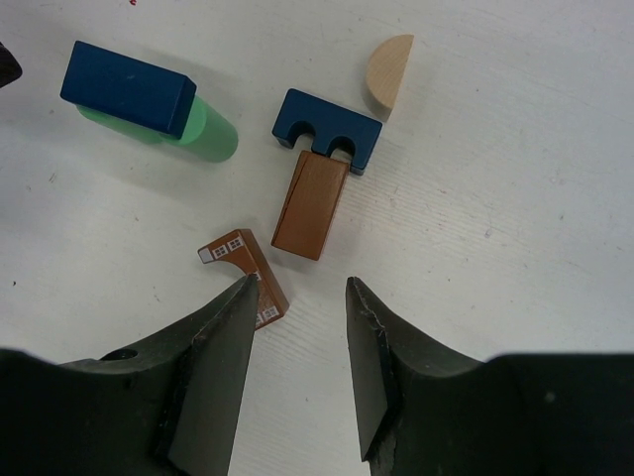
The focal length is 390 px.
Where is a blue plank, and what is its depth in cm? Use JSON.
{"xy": [146, 94], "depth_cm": 18.6}
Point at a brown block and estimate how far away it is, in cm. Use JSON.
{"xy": [320, 176], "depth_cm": 22.7}
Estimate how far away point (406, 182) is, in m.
0.254
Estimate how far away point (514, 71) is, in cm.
24.6
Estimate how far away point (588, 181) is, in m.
0.246
